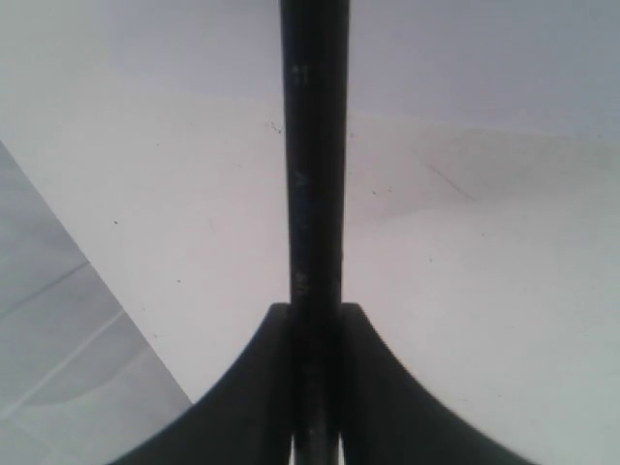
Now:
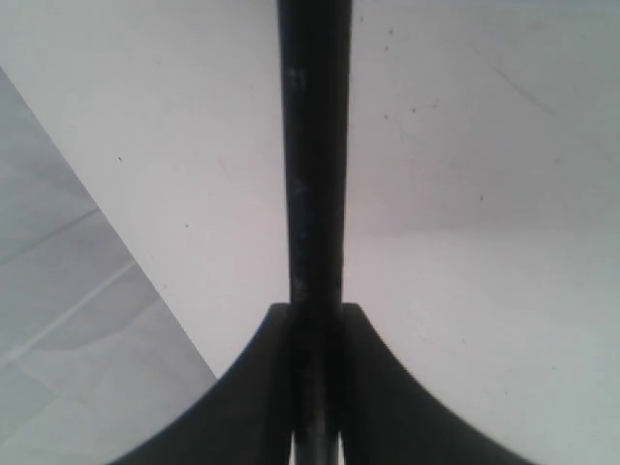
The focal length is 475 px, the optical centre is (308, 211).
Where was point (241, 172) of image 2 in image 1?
[234, 235]
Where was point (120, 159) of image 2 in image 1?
[116, 221]
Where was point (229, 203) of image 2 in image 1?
[222, 261]
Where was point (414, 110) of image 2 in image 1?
[381, 191]
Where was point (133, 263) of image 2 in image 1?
[122, 313]
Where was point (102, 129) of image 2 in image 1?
[99, 194]
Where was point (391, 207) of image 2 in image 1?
[367, 266]
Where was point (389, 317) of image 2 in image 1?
hidden
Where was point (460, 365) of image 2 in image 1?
hidden
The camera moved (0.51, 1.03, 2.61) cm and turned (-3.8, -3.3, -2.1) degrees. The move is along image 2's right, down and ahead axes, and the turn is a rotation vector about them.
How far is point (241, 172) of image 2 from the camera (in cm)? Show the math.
In image 1: (234, 235)
Lens distortion: small
Without the rotation = (234, 235) rotated by (3.8, 3.3, 2.1) degrees = (262, 201)
Shift in y = 201 - 172 = 29 px
Pixels from centre = 201 - 211 = -10 px
Depth = (focal length * move down - pixels from centre * move ahead) / shift = (475 * 1.03 - (-10) * 2.61) / 29 = (489.25 - (-26.1)) / 29 = 515.35 / 29 = 17.8 cm
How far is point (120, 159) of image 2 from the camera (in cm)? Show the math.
In image 1: (116, 221)
Lens distortion: small
Without the rotation = (116, 221) rotated by (3.8, 3.3, 2.1) degrees = (147, 183)
Shift in x = 147 - 120 = 27 px
Pixels from centre = 147 - 308 = -161 px
Depth = (focal length * move right - pixels from centre * move ahead) / shift = (475 * 0.51 - (-161) * 2.61) / 27 = (242.25 - (-420.21)) / 27 = 662.46 / 27 = 24.5 cm
